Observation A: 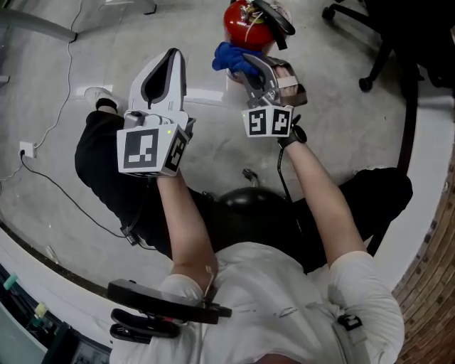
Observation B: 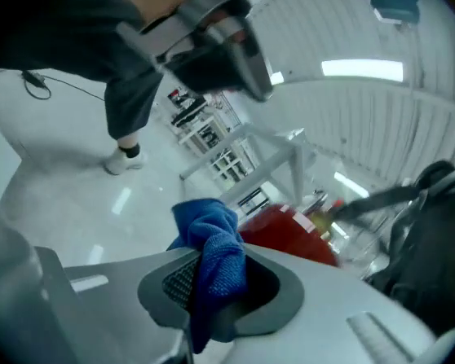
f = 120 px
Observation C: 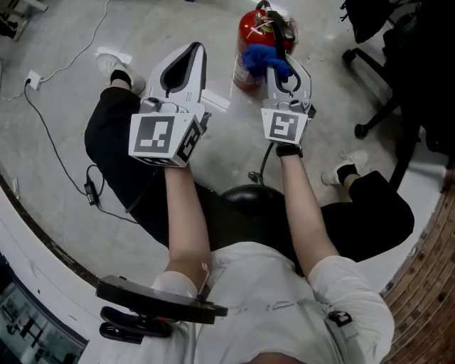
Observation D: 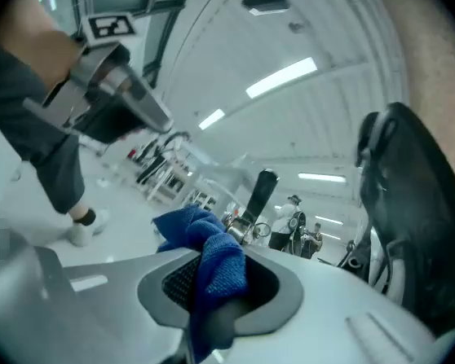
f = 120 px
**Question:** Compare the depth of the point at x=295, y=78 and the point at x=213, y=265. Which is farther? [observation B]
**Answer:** point at x=295, y=78

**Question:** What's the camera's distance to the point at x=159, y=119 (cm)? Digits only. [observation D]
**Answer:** 14.5

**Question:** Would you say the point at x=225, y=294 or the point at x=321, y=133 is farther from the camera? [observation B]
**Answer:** point at x=321, y=133

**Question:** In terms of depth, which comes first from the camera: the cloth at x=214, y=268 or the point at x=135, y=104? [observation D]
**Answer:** cloth at x=214, y=268

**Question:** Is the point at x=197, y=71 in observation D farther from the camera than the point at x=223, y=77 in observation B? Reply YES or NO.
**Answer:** YES

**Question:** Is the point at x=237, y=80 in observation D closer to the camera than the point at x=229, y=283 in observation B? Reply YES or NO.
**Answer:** NO

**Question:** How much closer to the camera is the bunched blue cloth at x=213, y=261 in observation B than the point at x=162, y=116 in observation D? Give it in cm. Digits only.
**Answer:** 7.2

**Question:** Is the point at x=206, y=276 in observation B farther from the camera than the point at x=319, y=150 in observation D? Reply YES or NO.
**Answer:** NO

